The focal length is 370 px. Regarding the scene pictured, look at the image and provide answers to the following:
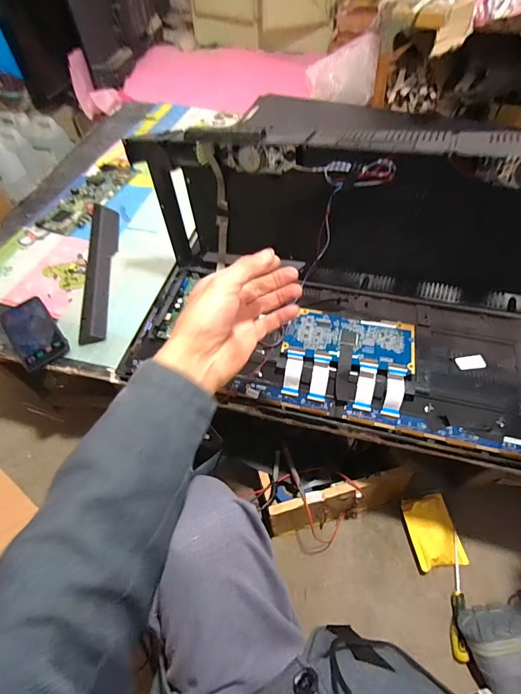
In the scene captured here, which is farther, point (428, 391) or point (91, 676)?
point (428, 391)

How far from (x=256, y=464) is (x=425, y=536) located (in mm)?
348

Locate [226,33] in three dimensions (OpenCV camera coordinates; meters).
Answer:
(-0.147, -1.373, 1.603)

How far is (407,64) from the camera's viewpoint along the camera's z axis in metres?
1.180

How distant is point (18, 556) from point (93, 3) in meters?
1.664

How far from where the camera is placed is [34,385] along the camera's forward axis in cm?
86.6

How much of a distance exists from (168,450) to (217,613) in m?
0.133

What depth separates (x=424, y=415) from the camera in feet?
1.745

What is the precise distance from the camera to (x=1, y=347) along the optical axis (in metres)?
0.666

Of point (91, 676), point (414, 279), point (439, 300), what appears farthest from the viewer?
point (414, 279)

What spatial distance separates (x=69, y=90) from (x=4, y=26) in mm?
223

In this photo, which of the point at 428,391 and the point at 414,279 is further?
the point at 414,279

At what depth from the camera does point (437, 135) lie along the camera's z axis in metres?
0.406

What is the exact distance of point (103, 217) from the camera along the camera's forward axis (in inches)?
32.75

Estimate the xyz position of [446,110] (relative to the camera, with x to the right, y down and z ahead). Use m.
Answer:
(0.549, -0.697, 1.080)

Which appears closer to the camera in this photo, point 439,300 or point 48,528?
point 48,528

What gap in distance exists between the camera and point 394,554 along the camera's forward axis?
0.700m

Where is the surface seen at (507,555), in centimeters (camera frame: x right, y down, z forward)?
(47.4, 40.0, 70.2)

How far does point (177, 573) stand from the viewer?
291mm

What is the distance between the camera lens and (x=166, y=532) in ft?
0.923

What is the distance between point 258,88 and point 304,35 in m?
0.282

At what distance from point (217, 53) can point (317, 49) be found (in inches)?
17.09

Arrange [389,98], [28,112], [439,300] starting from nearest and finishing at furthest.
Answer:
[439,300]
[389,98]
[28,112]
